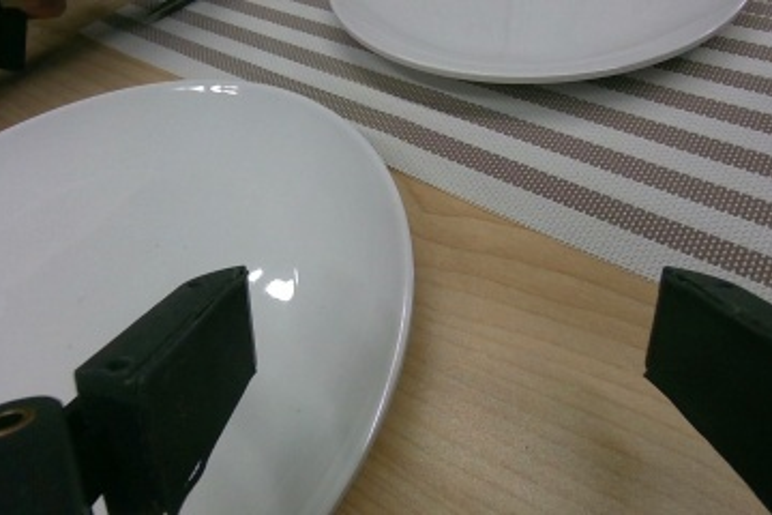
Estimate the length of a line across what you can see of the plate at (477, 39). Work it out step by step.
True size ≈ 13.6 cm
Edges: (361, 41), (702, 41)
Size in pixels = 702 - 361 = 341 px
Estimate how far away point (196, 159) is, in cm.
18.4
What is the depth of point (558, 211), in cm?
16.1
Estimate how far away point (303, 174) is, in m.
0.166
